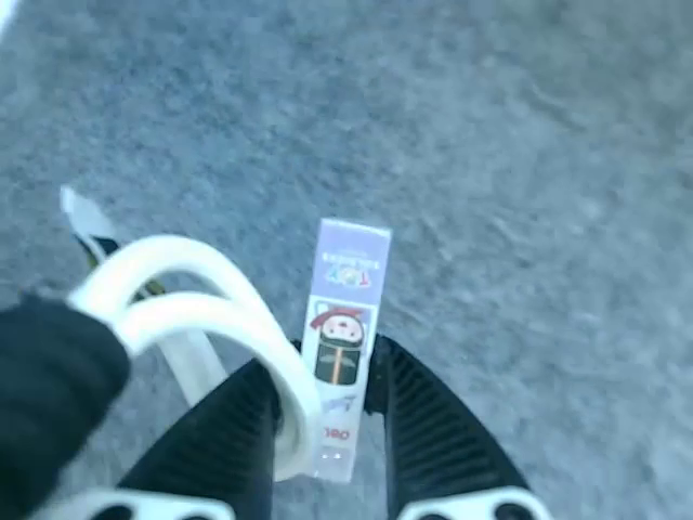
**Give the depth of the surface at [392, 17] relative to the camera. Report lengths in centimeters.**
Roughly 16.0 cm.

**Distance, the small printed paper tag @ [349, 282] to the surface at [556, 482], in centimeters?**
approx 11.8 cm

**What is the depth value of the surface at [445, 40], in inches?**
Looks like 6.3 in.

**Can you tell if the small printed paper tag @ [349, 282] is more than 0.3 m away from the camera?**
no

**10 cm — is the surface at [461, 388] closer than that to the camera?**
no

